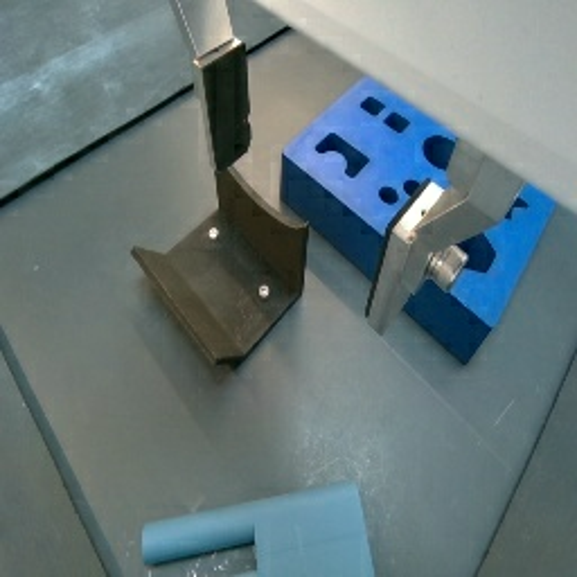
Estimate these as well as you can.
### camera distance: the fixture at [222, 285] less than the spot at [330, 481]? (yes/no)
no

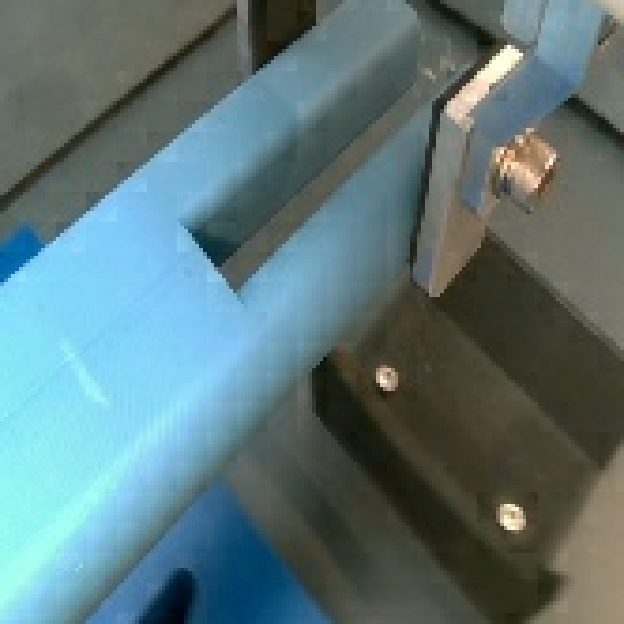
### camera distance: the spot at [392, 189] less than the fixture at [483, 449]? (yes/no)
yes

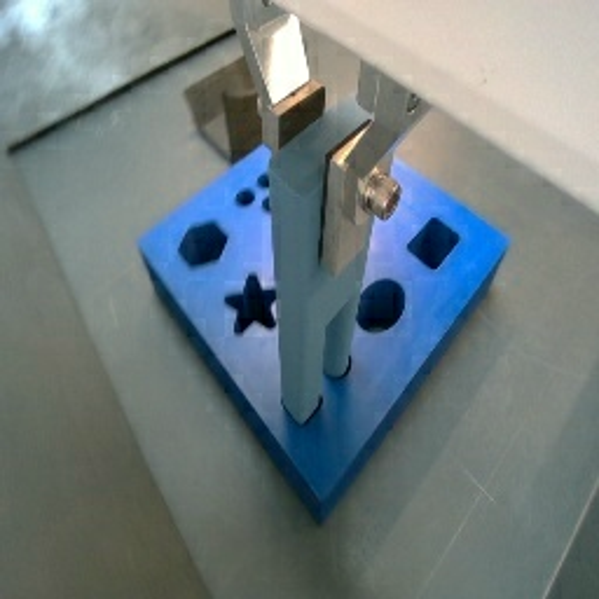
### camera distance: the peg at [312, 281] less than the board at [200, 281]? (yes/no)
yes

